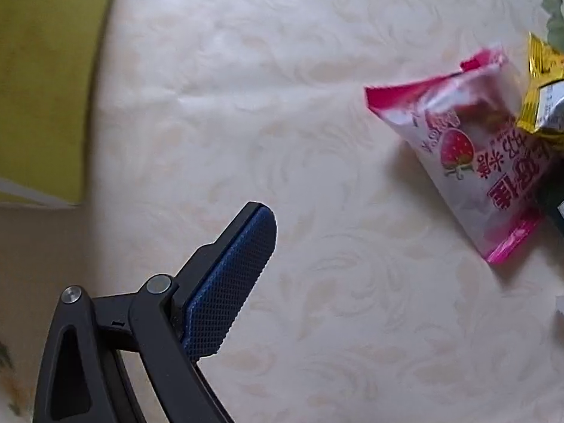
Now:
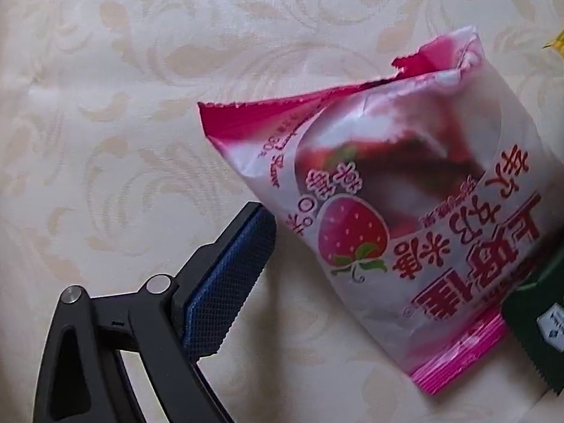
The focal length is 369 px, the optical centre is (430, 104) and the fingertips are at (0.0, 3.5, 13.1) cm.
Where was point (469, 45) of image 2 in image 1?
[500, 51]
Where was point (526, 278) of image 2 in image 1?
[546, 184]
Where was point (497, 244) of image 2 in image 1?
[528, 160]
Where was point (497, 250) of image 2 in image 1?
[528, 164]
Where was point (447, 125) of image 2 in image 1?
[494, 94]
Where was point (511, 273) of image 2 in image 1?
[537, 180]
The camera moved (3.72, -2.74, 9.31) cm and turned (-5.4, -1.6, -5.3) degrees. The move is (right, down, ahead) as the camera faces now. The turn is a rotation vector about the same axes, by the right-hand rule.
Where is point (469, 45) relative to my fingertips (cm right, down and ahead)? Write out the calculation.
Match in image 1: (500, 51)
Lens distortion: small
Corrected for the turn = (500, 51) rotated by (5.4, 1.6, 5.3) degrees = (518, 22)
Disparity in x = 518 − 469 = 49 px
Pixels from centre = 518 − 430 = 88 px
Depth = (focal length × move right − pixels from centre × move ahead) ÷ disparity = (369 × 3.72 − 88 × 9.31) ÷ 49 = (1372.68 − 819.28) ÷ 49 = 553.4 ÷ 49 = 11.3 cm
Right of the camera = (x − centre x) × depth ÷ focal length = (469 − 430) × 11.3 ÷ 369 = 1.2 cm
Down from the camera = (y − centre y) × depth ÷ focal length = (45 − 104) × 11.3 ÷ 369 = -1.8 cm
From the fingertips = (right, down, depth) − fingertips = (1.2, -1.8, 11.3) − (0.0, 3.5, 13.1) = (1.2, -5.3, -1.8) cm
Would closing now pinch that exact spot? no
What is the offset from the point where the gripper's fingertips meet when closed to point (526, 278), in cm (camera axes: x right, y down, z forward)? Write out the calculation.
Match in image 1: (546, 184)
Lens distortion: too large to triangulate
Depth ≈ 11.6 cm
Right of the camera ≈ 3.3 cm
Down from the camera ≈ 6.1 cm
From the fingertips = (right, down, depth) − fingertips = (3.3, 6.1, 11.6) − (0.0, 3.5, 13.1) = (3.3, 2.6, -1.5) cm
Would closing now pinch that exact spot? no
